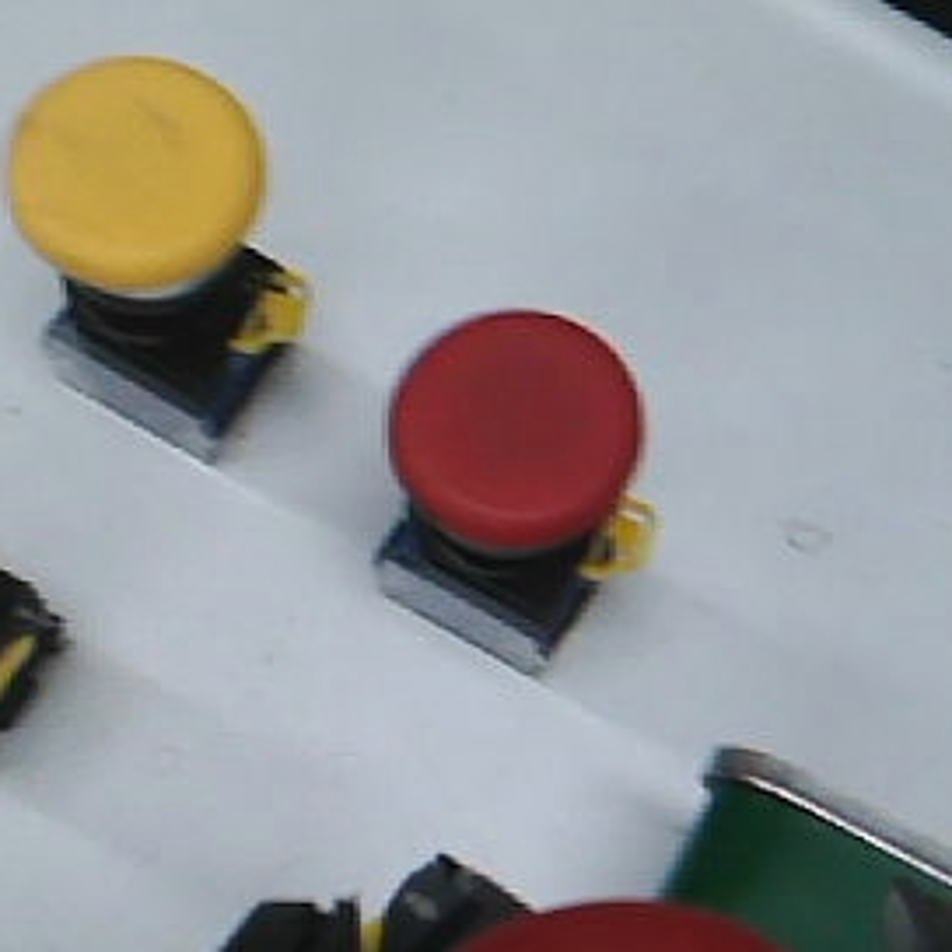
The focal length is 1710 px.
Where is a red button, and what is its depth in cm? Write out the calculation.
Pixel: (519, 411)
Edge pixels: (390, 434), (638, 434)
Apparent size = 638 - 390 = 248 px
Actual size ≈ 3.7 cm
Distance from the camera = focal length × actual size / apparent size = 1710 × 3.7 / 248 = 25.5 cm
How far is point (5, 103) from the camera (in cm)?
34.0
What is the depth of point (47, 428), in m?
0.32
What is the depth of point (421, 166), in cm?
34.8
